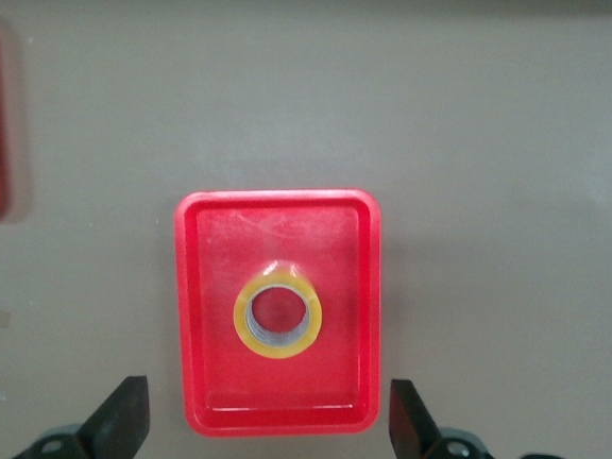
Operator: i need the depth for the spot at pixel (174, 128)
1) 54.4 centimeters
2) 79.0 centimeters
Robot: 1
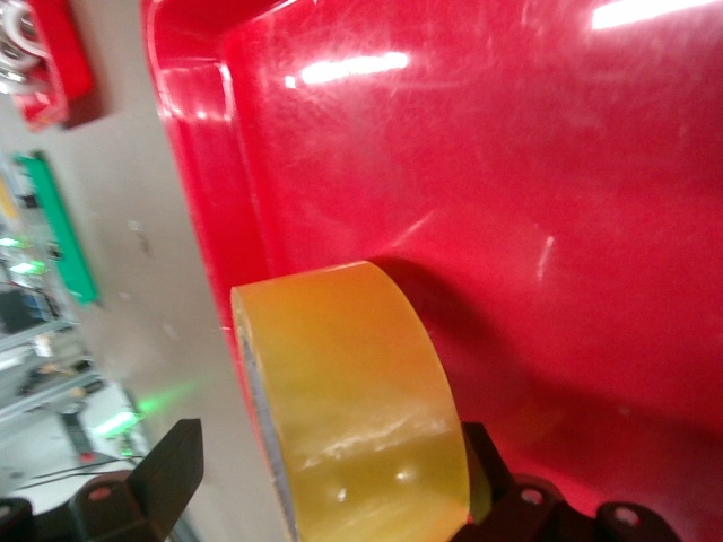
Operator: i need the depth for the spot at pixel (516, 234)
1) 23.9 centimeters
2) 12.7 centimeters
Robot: 2
